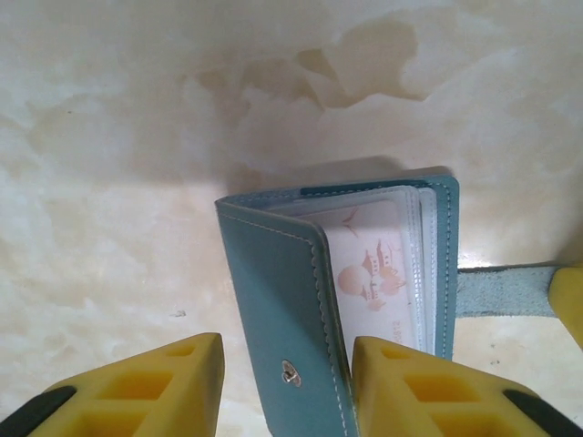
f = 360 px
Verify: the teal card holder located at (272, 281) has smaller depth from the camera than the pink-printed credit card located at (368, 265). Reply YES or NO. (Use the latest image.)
YES.
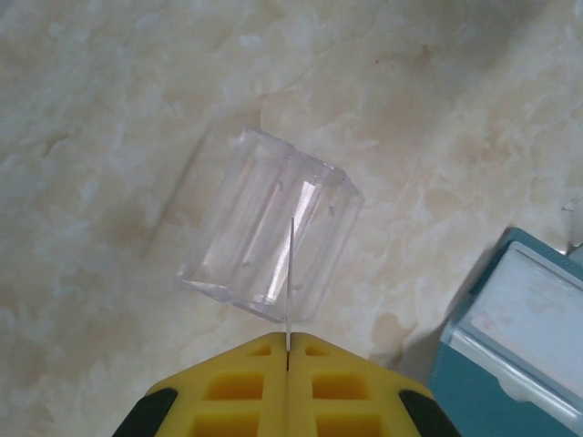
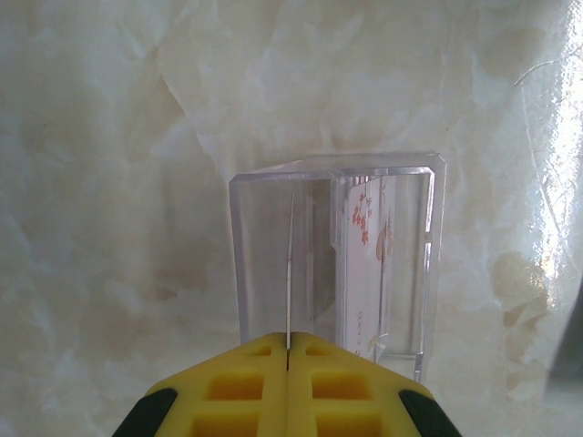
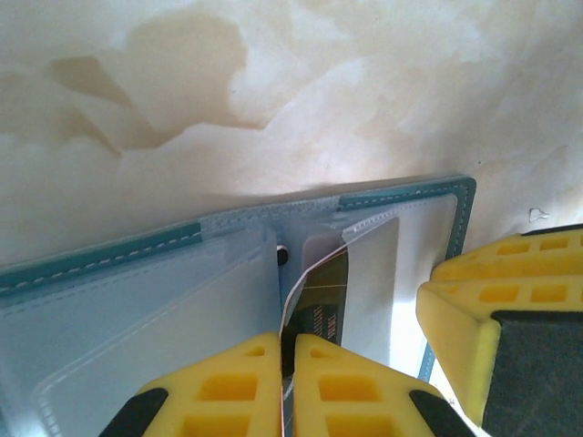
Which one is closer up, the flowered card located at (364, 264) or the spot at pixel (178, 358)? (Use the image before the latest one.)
The flowered card located at (364, 264).
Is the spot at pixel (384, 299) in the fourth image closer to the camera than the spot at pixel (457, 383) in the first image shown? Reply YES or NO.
NO.
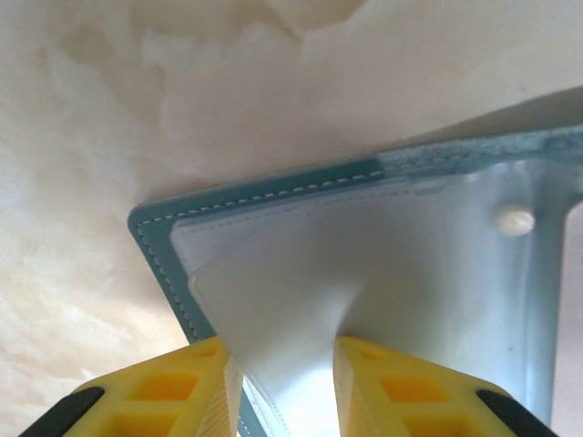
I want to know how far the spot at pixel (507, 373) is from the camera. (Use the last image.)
82 millimetres.
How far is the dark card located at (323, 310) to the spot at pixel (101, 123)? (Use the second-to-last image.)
70 millimetres.
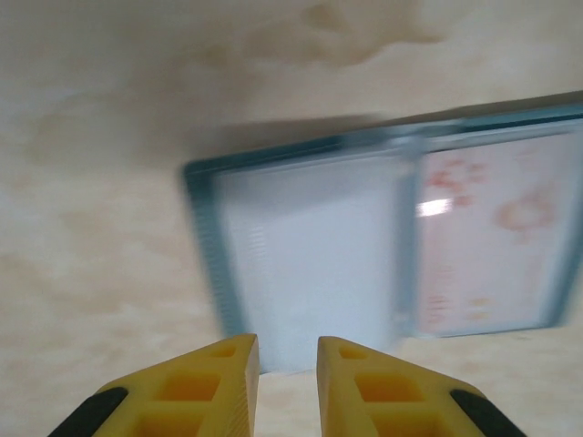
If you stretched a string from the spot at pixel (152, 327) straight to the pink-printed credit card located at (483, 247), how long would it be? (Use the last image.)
152 millimetres.
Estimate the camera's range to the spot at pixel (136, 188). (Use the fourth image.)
84 millimetres.
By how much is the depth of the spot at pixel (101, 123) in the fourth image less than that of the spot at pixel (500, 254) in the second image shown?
172 millimetres.
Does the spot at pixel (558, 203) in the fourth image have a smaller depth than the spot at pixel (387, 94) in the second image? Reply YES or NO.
YES.
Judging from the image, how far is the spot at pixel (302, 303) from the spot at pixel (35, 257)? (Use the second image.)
219 millimetres.
